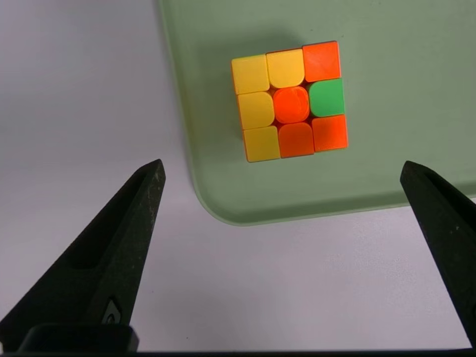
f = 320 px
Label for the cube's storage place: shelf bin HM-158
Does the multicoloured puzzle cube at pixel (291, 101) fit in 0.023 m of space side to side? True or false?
False
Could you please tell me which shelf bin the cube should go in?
The cube should go in shelf bin HM-158.
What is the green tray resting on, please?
A plain, pale surface
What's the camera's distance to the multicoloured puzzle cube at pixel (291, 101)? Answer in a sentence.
The depth of the multicoloured puzzle cube at pixel (291, 101) is 0.168 m.
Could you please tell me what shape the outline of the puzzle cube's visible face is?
Roughly square
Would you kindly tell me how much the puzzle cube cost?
I'm sorry, but the photo can't tell me what it cost.
